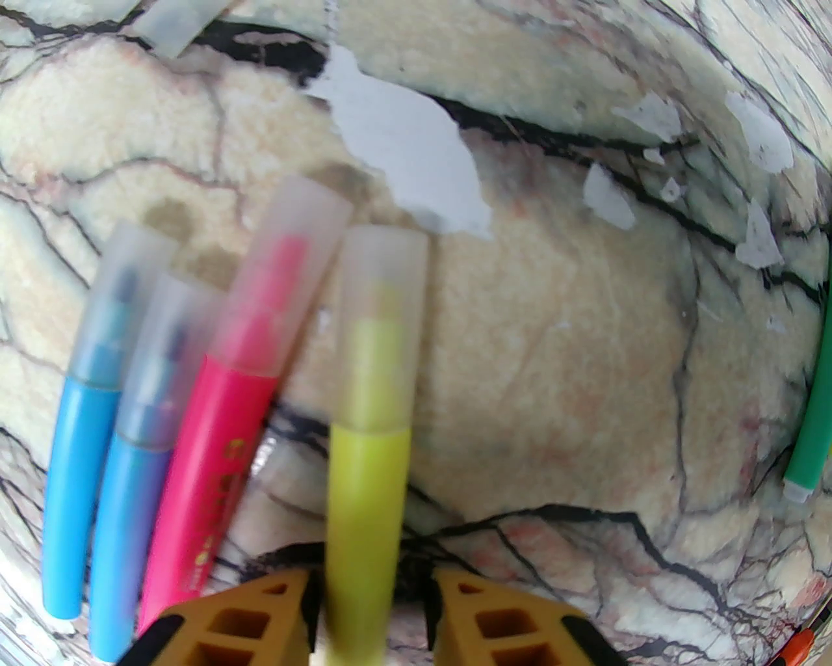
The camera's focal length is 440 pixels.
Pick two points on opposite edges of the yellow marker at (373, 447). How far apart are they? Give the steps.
Physical span ≈ 1.5 cm
Endpoints: (330, 444), (409, 450)
Span in the image = √((409 - 330)² + (450 - 444)²) = 79 px
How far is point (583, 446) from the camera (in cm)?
8.7
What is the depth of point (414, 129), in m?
0.082
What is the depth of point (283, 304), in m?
0.078
